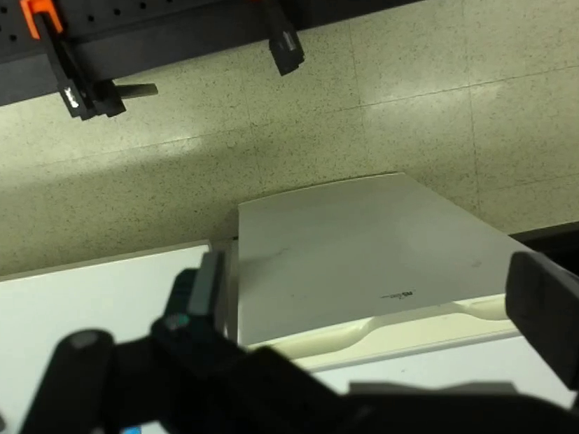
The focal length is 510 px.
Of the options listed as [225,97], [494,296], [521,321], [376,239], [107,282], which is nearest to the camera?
[521,321]

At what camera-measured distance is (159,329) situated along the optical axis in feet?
0.372

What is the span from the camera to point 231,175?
4.895 ft

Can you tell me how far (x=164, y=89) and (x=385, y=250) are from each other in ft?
2.766

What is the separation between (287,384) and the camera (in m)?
0.090

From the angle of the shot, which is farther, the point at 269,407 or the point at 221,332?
the point at 221,332

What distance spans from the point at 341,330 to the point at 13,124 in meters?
1.199

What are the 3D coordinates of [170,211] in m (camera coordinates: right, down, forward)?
(-0.353, -0.018, 1.508)

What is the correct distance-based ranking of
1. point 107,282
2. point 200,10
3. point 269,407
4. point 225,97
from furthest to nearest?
point 225,97, point 107,282, point 200,10, point 269,407

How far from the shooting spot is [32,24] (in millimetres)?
462

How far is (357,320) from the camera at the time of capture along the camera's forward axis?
680 millimetres

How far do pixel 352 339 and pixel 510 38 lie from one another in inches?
44.67

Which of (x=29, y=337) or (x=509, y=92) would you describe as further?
(x=509, y=92)

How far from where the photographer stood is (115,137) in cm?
144.7

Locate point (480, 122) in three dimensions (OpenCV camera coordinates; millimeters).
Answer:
(549, -273, 1498)

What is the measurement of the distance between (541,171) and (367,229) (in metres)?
0.812

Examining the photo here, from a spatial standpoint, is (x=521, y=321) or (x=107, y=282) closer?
(x=521, y=321)

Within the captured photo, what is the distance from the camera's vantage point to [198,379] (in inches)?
3.90

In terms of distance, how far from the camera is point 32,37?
0.481m

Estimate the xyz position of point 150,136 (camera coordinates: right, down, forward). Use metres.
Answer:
(-0.398, -0.229, 1.452)

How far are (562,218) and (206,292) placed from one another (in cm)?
168.6

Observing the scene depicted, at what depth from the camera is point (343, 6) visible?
49.8cm

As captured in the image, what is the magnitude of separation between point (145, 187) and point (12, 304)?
74.2 centimetres
